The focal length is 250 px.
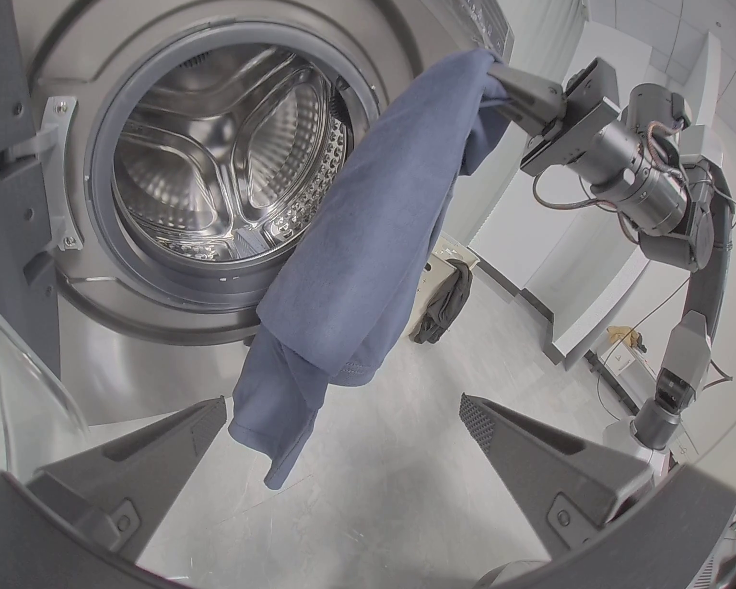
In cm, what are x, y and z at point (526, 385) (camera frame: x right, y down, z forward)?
(82.6, 47.7, 115.0)

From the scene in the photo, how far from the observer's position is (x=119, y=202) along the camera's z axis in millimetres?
155

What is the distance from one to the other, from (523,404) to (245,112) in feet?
4.702

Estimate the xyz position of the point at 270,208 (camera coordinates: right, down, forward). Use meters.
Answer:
(-0.238, -0.212, 0.558)

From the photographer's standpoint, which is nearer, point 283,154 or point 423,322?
point 283,154

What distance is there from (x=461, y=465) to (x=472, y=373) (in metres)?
0.436

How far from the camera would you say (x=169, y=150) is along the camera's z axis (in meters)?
0.318

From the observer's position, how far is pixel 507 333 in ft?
4.996

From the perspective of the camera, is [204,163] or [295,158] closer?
[204,163]

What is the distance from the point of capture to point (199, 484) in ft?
1.073

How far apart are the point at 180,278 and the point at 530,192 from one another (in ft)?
8.503

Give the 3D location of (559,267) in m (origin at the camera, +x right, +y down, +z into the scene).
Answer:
(1.844, -0.226, 2.075)

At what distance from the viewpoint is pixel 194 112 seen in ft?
0.984

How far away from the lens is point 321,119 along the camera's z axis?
1.488 ft

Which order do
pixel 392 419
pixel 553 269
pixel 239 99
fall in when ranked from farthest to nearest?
pixel 553 269 → pixel 392 419 → pixel 239 99

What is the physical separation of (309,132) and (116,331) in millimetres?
522

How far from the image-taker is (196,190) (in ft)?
1.339

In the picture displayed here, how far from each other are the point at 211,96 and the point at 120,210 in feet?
0.990

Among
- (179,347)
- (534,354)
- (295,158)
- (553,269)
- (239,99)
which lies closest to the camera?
(179,347)

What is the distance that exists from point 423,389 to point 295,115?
2.837 feet

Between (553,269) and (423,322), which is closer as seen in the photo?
(423,322)

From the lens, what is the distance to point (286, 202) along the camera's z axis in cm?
55.8

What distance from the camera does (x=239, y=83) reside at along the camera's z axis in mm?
311
